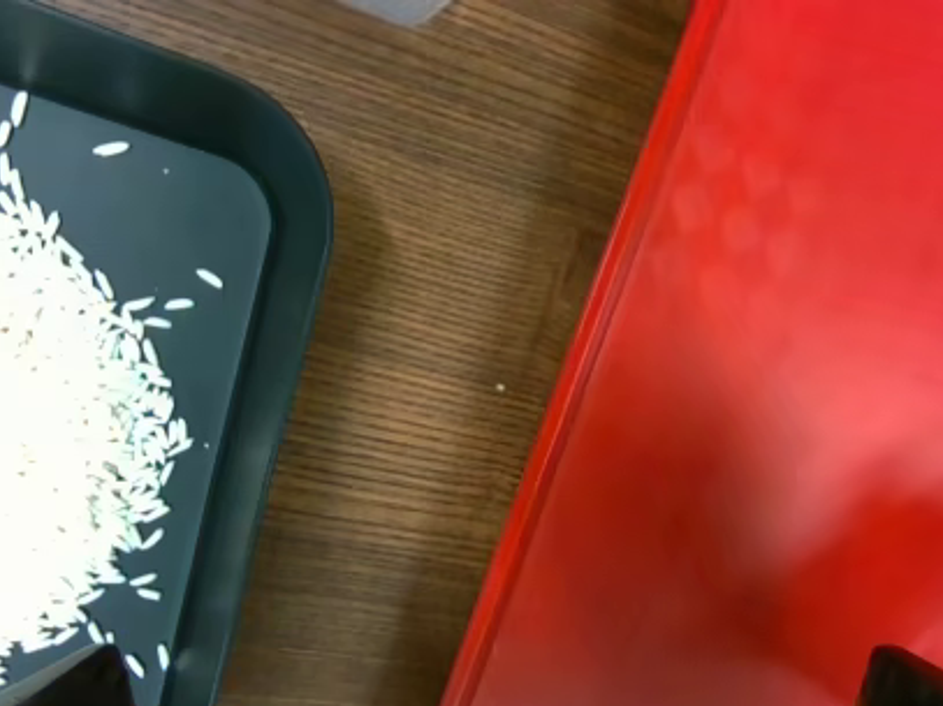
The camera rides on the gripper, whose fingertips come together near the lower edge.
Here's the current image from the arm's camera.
### Give me the in-plane correction for aiming the gripper at the black tray seen at (209, 200).
a. left 6.7 cm / down 4.2 cm b. left 6.7 cm / up 4.2 cm c. right 6.7 cm / up 4.2 cm d. right 6.7 cm / down 4.2 cm
b. left 6.7 cm / up 4.2 cm

### How far ahead along the tool axis is the black tray seen at (209, 200) from the TCP?
a. 40.9 cm b. 80.0 cm c. 20.9 cm d. 10.7 cm
d. 10.7 cm

### What's the range from the camera to the red tray seen at (888, 436)?
a. 4.6 cm b. 25.4 cm c. 8.2 cm d. 14.4 cm
b. 25.4 cm

